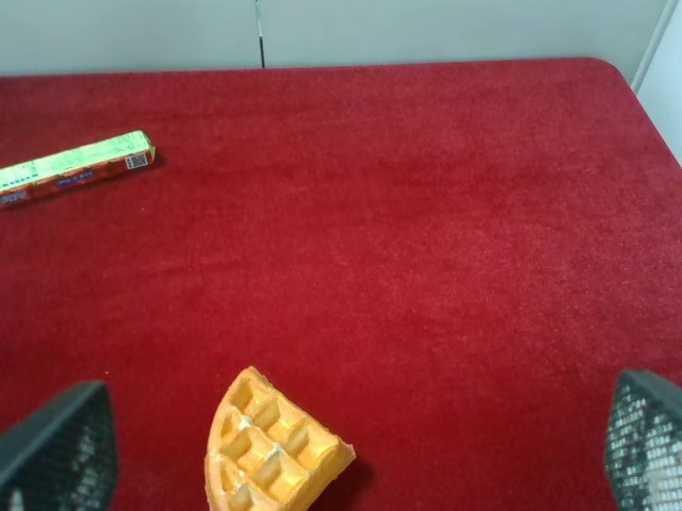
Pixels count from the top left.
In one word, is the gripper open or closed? Open
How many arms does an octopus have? Eight arms
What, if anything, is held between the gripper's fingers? Nothing
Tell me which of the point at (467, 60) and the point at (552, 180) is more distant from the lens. point at (467, 60)
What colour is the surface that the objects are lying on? Deep red
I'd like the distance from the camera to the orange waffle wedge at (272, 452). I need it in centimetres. 35.3
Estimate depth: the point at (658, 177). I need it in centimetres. 56.4
